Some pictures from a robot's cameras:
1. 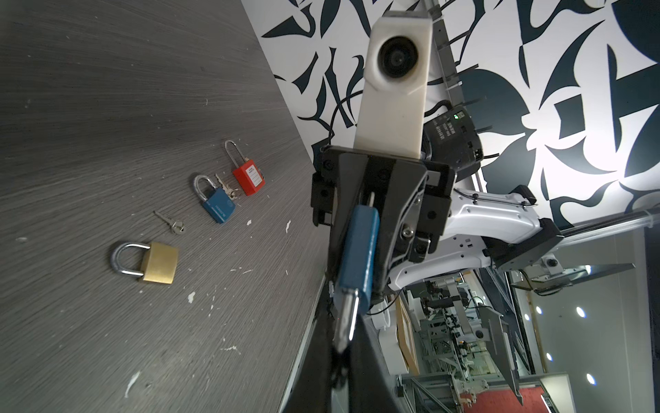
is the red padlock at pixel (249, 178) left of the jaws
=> yes
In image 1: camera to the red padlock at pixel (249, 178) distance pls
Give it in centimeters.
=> 37.4
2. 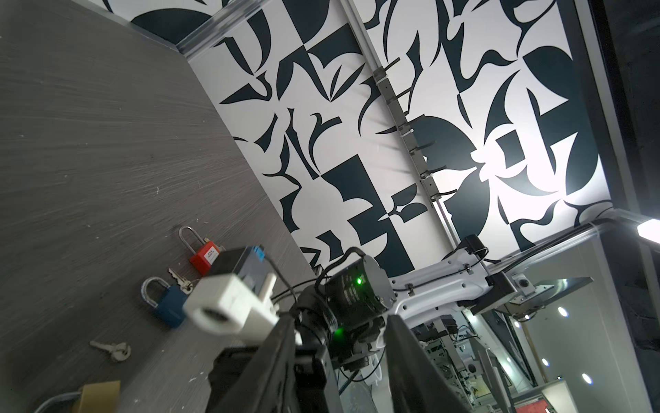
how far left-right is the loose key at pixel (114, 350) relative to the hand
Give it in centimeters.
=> left by 21.7
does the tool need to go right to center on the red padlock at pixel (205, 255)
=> no
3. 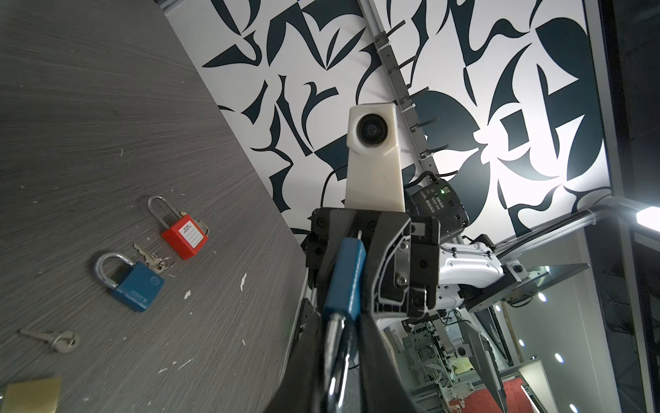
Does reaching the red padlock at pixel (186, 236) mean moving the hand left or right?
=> left
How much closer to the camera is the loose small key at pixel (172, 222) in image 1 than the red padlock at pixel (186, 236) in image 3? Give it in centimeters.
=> 5.4
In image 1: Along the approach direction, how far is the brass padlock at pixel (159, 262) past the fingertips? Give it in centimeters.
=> 11.4
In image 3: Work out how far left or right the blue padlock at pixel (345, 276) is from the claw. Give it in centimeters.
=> right by 0.4
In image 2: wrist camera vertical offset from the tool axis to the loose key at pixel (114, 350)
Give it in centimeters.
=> down by 13.8
